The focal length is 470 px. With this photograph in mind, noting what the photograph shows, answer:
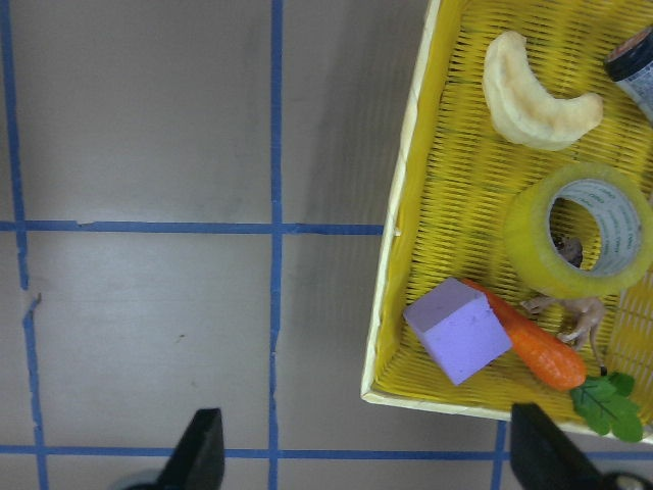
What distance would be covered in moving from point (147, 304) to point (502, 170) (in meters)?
0.364

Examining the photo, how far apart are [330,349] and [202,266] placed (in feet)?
0.494

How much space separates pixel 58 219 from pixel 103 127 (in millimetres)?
100

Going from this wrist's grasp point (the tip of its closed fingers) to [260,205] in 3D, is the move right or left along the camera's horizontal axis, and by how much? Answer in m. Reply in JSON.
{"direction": "left", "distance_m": 0.076}

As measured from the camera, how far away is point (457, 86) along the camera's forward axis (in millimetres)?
425

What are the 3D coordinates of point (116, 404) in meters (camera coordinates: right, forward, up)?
(-0.217, 0.486, -0.163)

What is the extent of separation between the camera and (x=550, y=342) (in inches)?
17.17

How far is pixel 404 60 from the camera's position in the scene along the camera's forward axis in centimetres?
42.7

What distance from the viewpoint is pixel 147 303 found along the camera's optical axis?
46.6 cm

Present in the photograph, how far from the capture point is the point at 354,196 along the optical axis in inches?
17.66

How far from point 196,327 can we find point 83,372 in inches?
5.00

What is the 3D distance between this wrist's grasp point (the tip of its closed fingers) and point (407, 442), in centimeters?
37.5

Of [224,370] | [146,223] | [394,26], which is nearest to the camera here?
[394,26]

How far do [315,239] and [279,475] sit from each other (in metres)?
0.258

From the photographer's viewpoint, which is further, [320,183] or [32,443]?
[32,443]

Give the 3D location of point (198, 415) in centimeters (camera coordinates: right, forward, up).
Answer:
(-3.8, 14.0, -5.0)

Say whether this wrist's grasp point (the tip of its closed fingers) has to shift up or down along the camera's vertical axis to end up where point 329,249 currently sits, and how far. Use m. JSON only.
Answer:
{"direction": "up", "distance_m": 0.055}

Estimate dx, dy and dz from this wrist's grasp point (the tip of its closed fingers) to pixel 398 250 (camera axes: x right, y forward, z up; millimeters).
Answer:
(48, 243, 54)

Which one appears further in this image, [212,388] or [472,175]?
[212,388]

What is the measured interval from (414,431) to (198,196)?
12.79 inches

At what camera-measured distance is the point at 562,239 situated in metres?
0.425

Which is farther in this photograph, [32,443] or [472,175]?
[32,443]

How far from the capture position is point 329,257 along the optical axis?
459 millimetres

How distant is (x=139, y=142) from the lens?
43.7cm

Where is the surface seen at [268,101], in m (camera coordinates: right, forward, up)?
(-0.054, 0.431, 0.132)

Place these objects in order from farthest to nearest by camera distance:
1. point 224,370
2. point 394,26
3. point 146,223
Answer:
point 224,370, point 146,223, point 394,26

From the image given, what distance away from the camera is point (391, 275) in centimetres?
39.7
